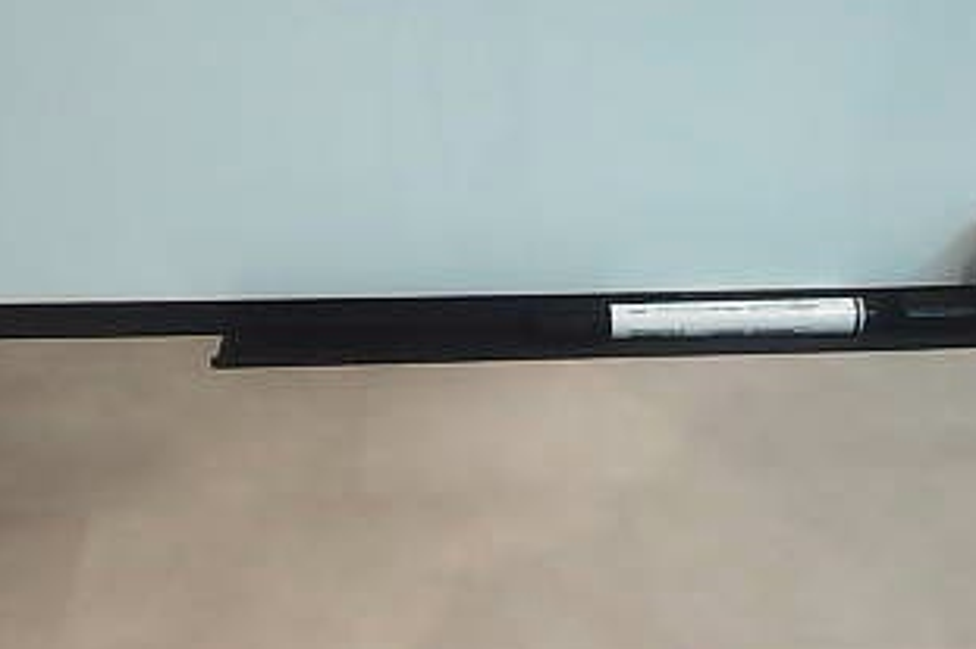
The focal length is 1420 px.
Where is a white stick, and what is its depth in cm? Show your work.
Location: (735, 318)
Endpoints: (610, 320), (864, 317)
Span in pixels = √((864 - 610)² + (320 - 317)²) = 254 px
True span ≈ 10.8 cm
Depth = focal length × true span / span in pixels = 1420 × 10.8 / 254 = 60.4 cm
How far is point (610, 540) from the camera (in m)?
1.595
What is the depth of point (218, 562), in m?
1.566
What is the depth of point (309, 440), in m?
1.774
